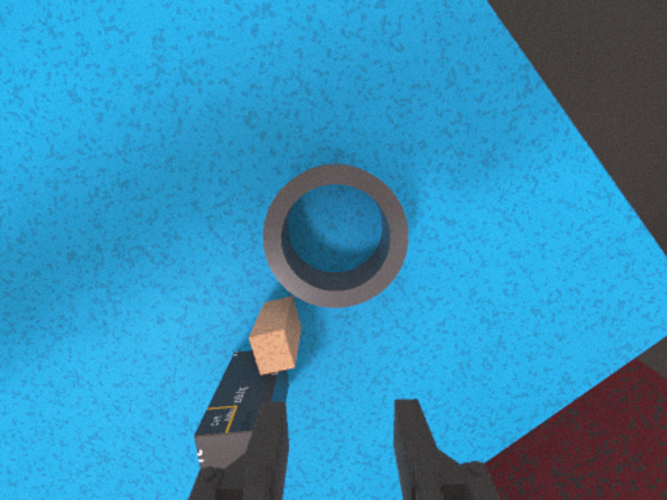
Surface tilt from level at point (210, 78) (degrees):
0°
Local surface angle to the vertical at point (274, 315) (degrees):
0°
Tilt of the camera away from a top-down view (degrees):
13°
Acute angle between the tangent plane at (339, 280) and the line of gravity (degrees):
0°
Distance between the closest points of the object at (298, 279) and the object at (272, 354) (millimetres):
17 millimetres
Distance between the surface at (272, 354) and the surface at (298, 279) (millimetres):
55 millimetres
